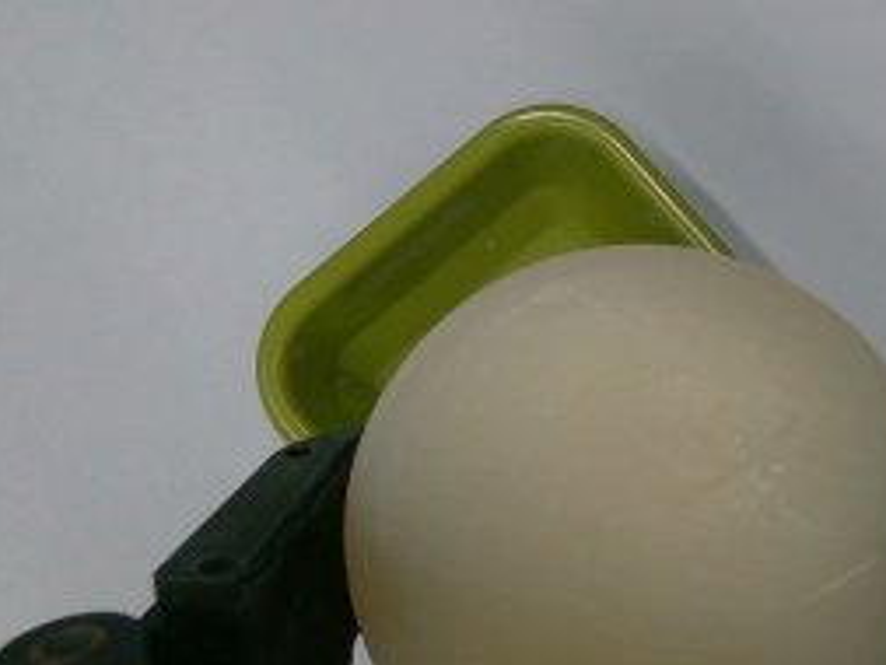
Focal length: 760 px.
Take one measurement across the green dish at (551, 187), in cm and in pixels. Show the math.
True span ≈ 8.7 cm
Edges: (259, 352), (654, 164)
Span in pixels = √((654 - 259)² + (352 - 164)²) = 437 px
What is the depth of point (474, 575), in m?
0.077
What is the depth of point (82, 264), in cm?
19.1
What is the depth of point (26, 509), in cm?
18.7
